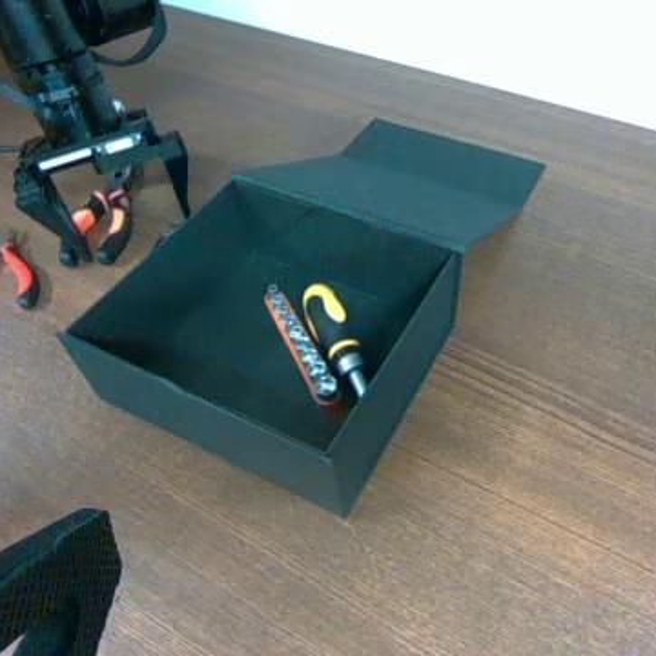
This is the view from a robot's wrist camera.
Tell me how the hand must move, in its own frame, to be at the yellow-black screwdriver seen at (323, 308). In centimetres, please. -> 6.1 cm to the left, 10.3 cm down, 34.0 cm forward
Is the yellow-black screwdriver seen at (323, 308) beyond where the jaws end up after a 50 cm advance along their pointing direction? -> no
